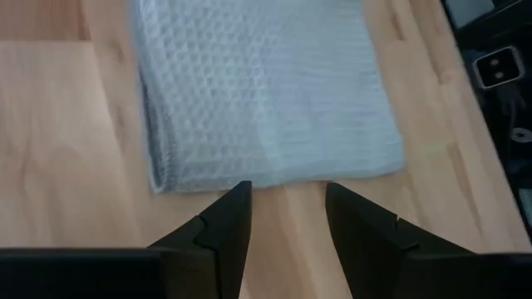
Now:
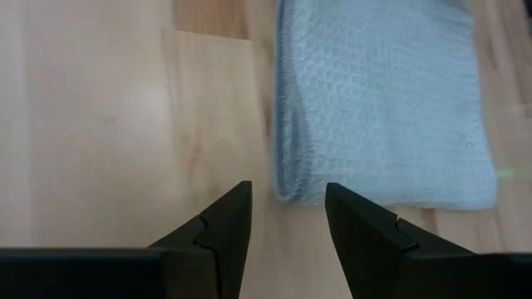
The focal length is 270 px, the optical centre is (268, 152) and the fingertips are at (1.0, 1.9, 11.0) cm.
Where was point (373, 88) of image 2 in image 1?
[252, 75]
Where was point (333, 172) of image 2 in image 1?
[206, 159]
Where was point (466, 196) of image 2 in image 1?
[373, 161]
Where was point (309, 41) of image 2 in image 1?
[167, 40]
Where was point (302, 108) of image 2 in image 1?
[164, 103]
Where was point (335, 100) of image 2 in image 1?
[206, 92]
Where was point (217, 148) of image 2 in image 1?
[54, 155]
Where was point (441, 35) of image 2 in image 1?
[329, 12]
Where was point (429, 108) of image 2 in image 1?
[317, 86]
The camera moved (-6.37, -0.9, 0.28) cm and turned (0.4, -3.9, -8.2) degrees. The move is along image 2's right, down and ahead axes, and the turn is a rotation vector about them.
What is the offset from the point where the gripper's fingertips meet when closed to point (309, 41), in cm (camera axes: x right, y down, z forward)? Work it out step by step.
Same point in image 1: (167, 40)
Lens distortion: small
Corrected for the turn = (167, 40) rotated by (-0.4, 3.9, 8.2) degrees = (204, 33)
Disparity in x = 204 - 309 = -105 px
Pixels from centre = 204 - 268 = -64 px
Depth = (focal length · move right - pixels from centre · move ahead) / disparity = (270 · (-6.37) - (-64) · 0.28) / (-105) = (-1719.9 - (-17.92)) / (-105) = -1701.98 / (-105) = 16.2 cm
Right of the camera = (x - centre x) · depth / focal length = (309 - 268) · 16.2 / 270 = 2.5 cm
Down from the camera = (y - centre y) · depth / focal length = (41 - 152) · 16.2 / 270 = -6.7 cm
Offset = (right, down, depth) - fingertips = (2.5, -6.7, 16.2) - (1.0, 1.9, 11.0) = (1.5, -8.6, 5.2) cm
Would the fingertips close on that exact spot? no
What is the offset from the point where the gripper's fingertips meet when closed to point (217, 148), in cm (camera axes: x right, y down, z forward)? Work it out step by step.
Same point in image 1: (54, 155)
Lens distortion: small
Corrected for the turn = (54, 155) rotated by (-0.4, 3.9, 8.2) degrees = (84, 129)
Disparity in x = 84 - 217 = -133 px
Pixels from centre = 84 - 268 = -184 px
Depth = (focal length · move right - pixels from centre · move ahead) / disparity = (270 · (-6.37) - (-184) · 0.28) / (-133) = (-1719.9 - (-51.52)) / (-133) = -1668.38 / (-133) = 12.5 cm
Right of the camera = (x - centre x) · depth / focal length = (217 - 268) · 12.5 / 270 = -2.4 cm
Down from the camera = (y - centre y) · depth / focal length = (148 - 152) · 12.5 / 270 = -0.2 cm
Offset = (right, down, depth) - fingertips = (-2.4, -0.2, 12.5) - (1.0, 1.9, 11.0) = (-3.4, -2.1, 1.5) cm
Would the fingertips close on that exact spot? no
